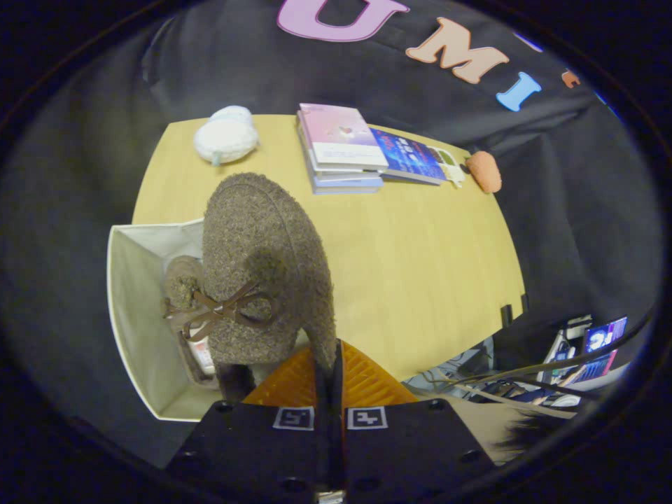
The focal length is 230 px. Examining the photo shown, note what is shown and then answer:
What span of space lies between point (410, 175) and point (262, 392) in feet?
1.935

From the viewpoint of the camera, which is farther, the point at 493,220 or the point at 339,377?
the point at 493,220

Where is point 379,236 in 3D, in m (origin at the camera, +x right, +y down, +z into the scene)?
(0.093, -0.040, 0.491)

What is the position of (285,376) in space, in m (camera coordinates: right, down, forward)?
(-0.024, 0.069, 0.095)

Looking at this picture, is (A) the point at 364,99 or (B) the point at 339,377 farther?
(A) the point at 364,99

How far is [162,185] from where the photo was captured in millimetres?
375

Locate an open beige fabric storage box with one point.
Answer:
[138, 308]

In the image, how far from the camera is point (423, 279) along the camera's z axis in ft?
1.608

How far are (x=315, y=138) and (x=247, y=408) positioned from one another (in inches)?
19.47

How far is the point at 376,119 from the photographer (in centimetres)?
72.5

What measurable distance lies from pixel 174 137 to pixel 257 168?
0.295 meters

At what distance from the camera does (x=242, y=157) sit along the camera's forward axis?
46.2cm

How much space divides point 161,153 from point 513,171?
5.281 ft

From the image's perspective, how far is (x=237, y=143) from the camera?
38.7 centimetres

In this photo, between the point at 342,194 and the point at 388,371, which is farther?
the point at 342,194

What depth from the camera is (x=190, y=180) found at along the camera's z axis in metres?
0.401

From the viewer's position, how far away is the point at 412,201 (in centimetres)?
57.1

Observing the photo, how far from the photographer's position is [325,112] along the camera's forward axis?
0.474 metres

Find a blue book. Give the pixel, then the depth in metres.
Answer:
(411, 157), 0.561 metres

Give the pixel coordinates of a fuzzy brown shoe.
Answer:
(261, 252)

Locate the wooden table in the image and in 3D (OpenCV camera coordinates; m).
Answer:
(425, 266), at (0.209, 0.037, 0.505)
